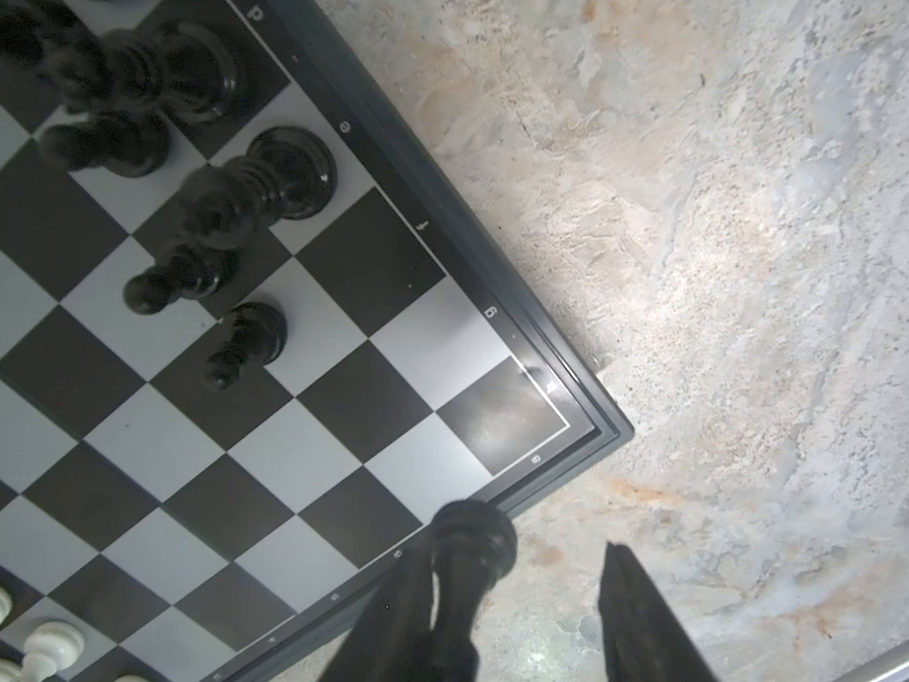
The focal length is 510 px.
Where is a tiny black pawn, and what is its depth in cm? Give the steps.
Position in the image: (257, 324)
Edges: (233, 383), (265, 304)
Span in pixels = √((265 − 233)² + (383 − 304)²) = 85 px
Physical span ≈ 2.1 cm
Distance from the camera = focal length × physical span ÷ span in pixels = 510 × 2.1 ÷ 85 = 12.6 cm
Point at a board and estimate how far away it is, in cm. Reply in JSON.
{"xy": [171, 514], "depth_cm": 15.3}
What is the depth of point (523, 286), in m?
0.133
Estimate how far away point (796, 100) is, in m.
0.141
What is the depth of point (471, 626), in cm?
8.5
